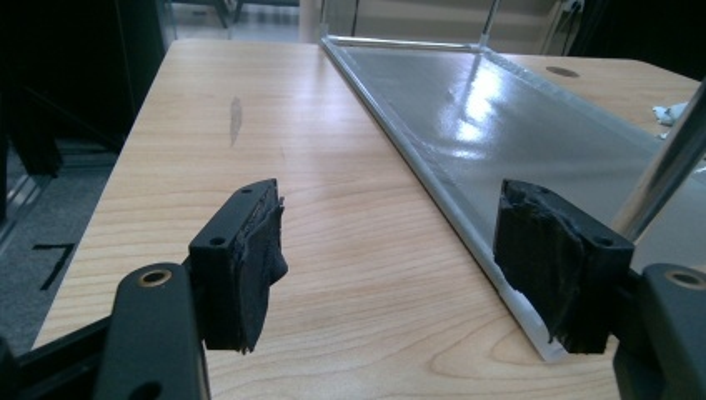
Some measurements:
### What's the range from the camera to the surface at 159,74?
35.8 centimetres

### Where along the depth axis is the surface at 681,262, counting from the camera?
21.4 centimetres

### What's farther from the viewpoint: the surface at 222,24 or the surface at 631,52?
The surface at 222,24

